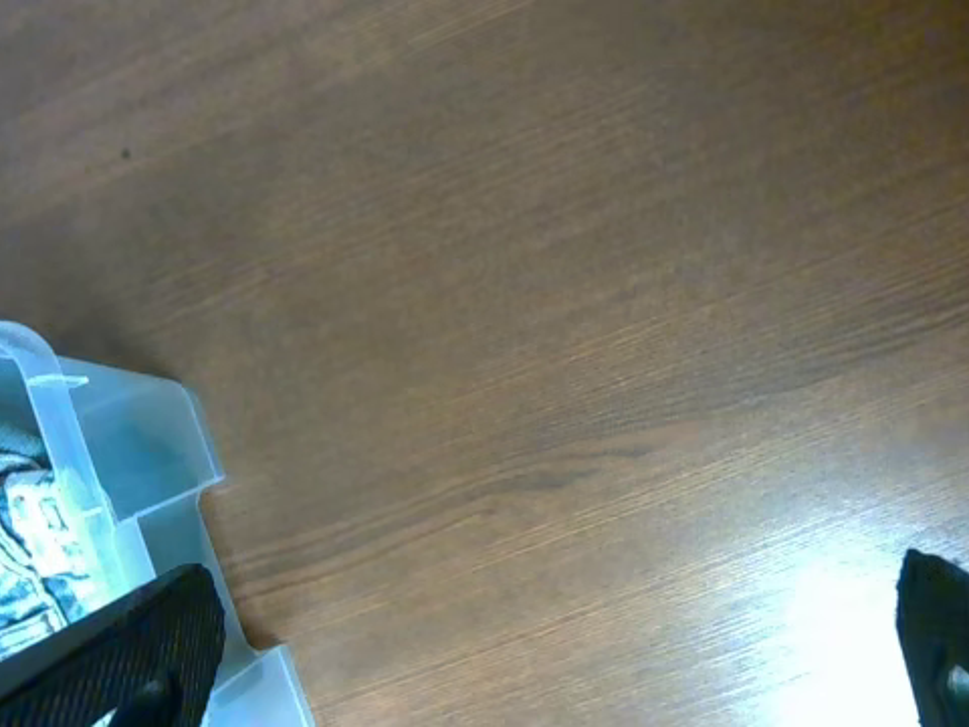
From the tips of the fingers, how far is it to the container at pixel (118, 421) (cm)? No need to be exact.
Roughly 28 centimeters.
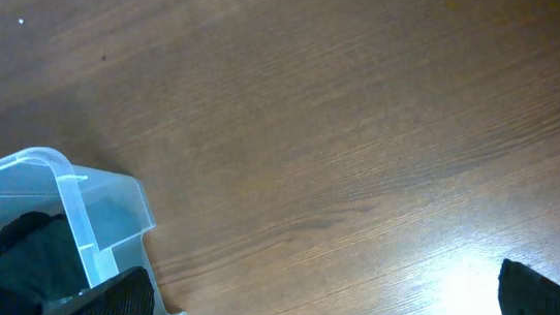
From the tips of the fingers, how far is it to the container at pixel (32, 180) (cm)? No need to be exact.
Roughly 33 centimeters.
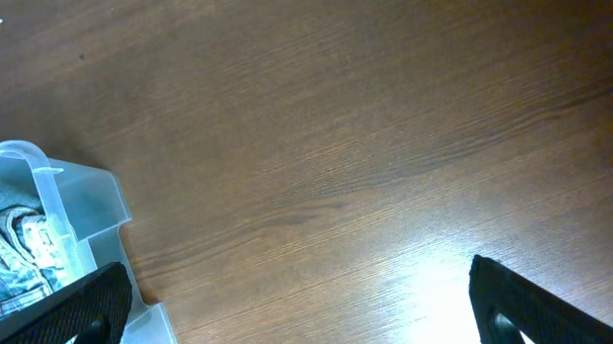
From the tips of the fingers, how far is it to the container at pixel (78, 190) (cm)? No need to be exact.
Roughly 28 centimeters.
